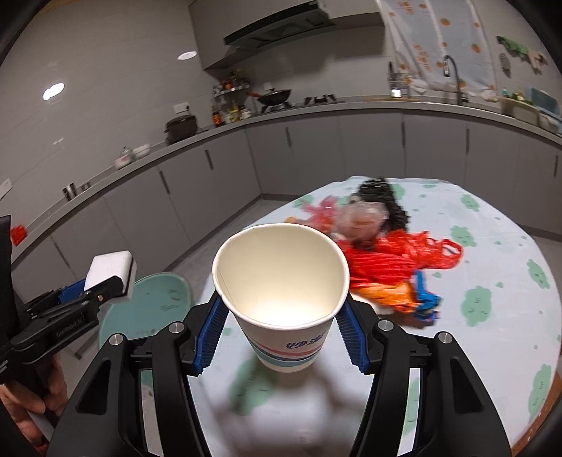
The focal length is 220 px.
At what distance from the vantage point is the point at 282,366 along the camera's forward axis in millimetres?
120

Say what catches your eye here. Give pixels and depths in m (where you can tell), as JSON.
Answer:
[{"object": "bin", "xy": [155, 302], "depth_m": 0.395}, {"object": "orange-red plastic bag", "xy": [397, 260], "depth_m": 0.220}, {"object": "empty paper cup", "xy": [281, 281], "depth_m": 0.134}, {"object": "clear wrapper", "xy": [362, 218]}]

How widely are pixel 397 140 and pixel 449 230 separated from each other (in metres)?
1.08

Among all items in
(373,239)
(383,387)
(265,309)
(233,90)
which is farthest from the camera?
(233,90)

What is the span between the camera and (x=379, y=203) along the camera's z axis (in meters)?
0.23

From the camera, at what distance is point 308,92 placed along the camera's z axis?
172.5 cm

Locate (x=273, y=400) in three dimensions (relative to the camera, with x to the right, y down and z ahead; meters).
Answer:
(-0.004, 0.151, 0.150)

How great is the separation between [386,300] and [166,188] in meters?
1.35

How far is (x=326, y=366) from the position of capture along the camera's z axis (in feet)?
0.57

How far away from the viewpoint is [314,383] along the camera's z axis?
16.1 cm

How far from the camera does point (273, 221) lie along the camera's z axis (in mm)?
427

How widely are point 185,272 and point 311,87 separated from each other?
6.217 feet

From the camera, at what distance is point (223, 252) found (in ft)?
0.37

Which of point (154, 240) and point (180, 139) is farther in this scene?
point (180, 139)

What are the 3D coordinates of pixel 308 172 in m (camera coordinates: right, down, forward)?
(0.233, -0.451, 1.620)

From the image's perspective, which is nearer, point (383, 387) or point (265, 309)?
point (383, 387)

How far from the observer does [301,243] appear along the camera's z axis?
0.12m

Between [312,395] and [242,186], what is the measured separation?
1.75 m
